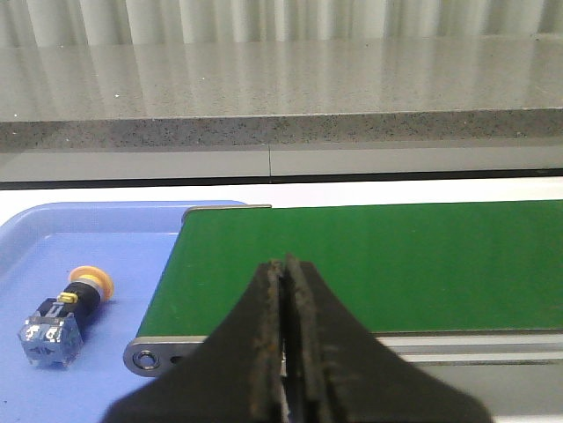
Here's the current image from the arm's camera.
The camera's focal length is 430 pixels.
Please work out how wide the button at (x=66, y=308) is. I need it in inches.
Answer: 1.5in
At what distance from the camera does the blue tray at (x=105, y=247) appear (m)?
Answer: 0.455m
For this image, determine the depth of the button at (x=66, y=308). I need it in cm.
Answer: 32.5cm
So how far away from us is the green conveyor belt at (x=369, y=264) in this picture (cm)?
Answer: 30.6cm
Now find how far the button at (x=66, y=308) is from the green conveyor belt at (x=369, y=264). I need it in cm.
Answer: 22.7cm
